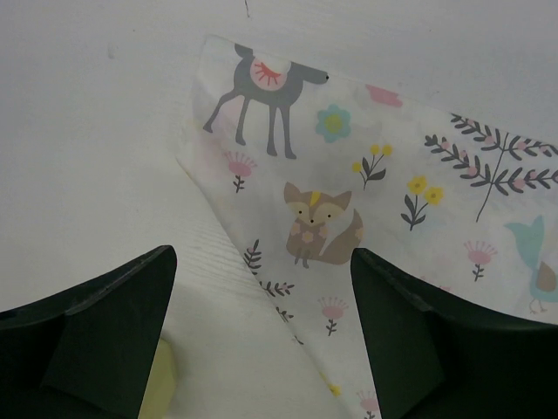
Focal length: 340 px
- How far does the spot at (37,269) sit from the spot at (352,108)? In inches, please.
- 11.4 in.
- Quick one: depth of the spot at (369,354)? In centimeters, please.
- 12.3 cm.
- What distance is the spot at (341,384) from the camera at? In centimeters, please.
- 28.5 cm.
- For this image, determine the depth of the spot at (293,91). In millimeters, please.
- 246 mm.
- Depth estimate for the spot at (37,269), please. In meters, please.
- 0.289 m.
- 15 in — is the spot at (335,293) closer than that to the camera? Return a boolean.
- True
